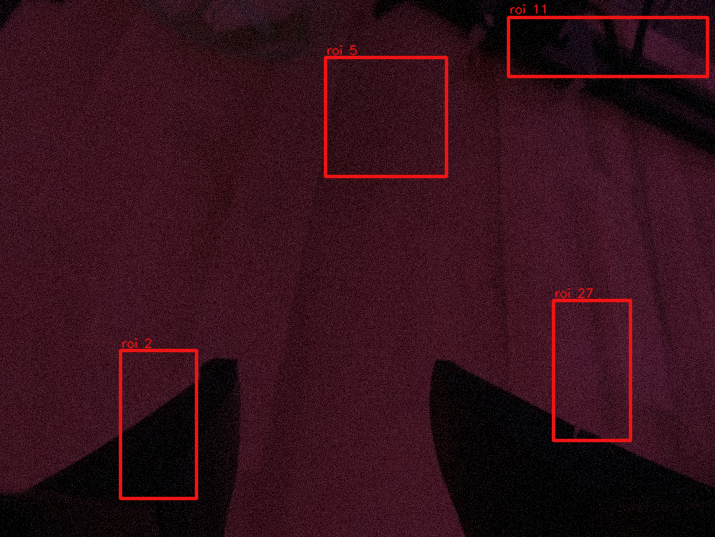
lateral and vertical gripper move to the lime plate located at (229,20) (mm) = 54 left; 99 up
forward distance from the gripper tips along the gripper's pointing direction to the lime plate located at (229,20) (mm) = 313
